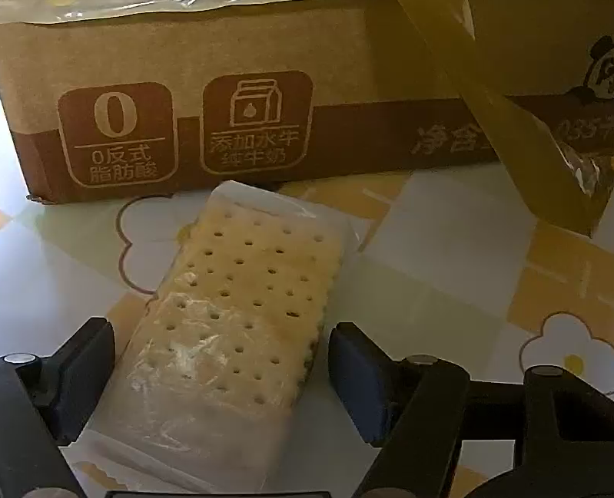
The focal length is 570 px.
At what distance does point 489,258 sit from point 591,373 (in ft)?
0.186

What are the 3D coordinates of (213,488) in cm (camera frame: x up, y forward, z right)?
(-5.4, 11.9, -1.9)

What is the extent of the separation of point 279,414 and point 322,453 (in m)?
0.030

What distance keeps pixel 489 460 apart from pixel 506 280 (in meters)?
0.069

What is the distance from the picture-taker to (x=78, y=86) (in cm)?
15.3

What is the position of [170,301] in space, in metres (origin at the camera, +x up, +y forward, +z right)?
(-0.014, 0.143, -0.034)

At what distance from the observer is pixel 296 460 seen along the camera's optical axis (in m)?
0.150

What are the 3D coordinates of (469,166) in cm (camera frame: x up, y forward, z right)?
(3.3, 23.3, 6.8)

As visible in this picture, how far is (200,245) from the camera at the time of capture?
15.7 centimetres

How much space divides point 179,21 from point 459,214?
0.413 feet

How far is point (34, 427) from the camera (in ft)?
0.246

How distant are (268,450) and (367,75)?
0.381 ft

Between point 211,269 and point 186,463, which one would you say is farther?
point 211,269

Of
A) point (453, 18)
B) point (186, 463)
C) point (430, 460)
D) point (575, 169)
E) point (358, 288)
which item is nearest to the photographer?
point (430, 460)

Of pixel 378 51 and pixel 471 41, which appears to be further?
pixel 378 51

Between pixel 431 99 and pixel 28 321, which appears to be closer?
pixel 28 321

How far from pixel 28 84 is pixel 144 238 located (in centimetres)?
6.6

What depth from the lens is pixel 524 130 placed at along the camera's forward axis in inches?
5.98

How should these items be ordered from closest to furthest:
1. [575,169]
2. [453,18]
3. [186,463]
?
1. [186,463]
2. [453,18]
3. [575,169]

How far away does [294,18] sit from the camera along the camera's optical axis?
0.501ft

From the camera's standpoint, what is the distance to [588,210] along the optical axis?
6.70 inches

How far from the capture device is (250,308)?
0.146m

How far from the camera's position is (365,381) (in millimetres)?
119
